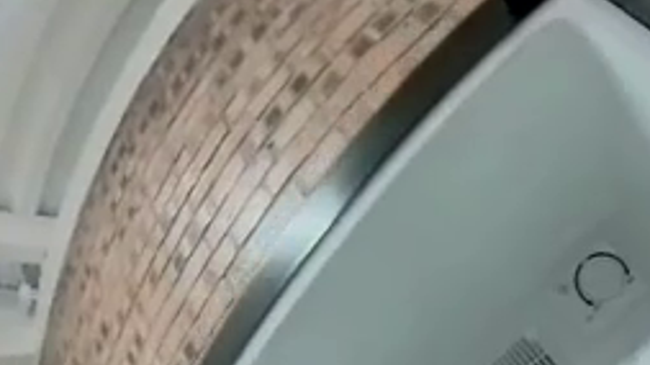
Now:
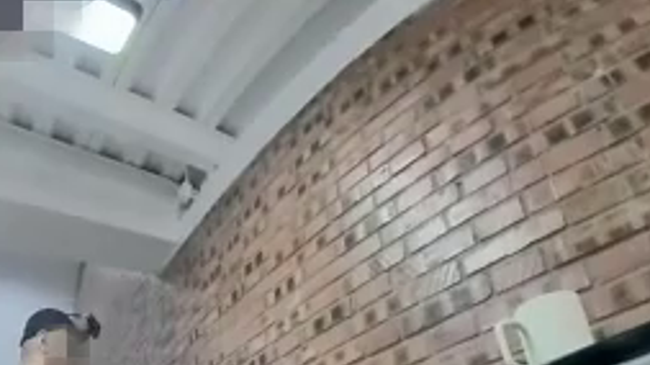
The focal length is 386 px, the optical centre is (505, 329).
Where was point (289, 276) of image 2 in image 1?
[134, 333]
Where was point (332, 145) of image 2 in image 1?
[139, 171]
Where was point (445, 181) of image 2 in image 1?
[255, 149]
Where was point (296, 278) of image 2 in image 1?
[142, 332]
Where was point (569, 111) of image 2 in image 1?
[368, 20]
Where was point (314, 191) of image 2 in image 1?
[134, 228]
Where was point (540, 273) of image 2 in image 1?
hidden
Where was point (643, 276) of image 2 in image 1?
hidden
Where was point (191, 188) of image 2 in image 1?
[30, 289]
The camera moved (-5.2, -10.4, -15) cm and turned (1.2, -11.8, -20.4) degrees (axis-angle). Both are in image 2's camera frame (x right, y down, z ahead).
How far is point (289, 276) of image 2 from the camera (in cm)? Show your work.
Same point in image 1: (134, 333)
Lens distortion: too large to triangulate
Depth by eye ≈ 107.5 cm
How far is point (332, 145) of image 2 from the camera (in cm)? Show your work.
Same point in image 1: (139, 171)
Lens distortion: too large to triangulate
Depth by eye ≈ 106.1 cm
